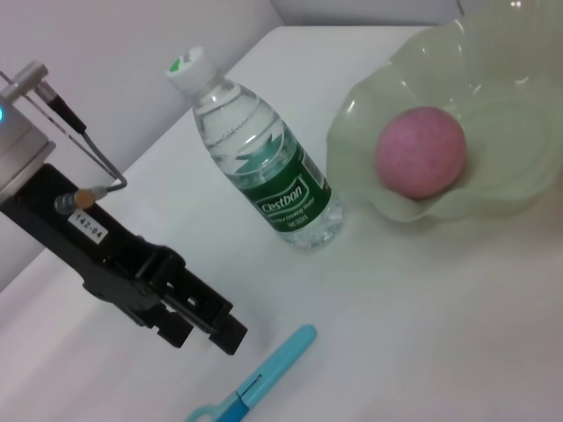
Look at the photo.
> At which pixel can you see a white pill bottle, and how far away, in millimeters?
Not in frame.
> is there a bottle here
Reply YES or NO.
YES.
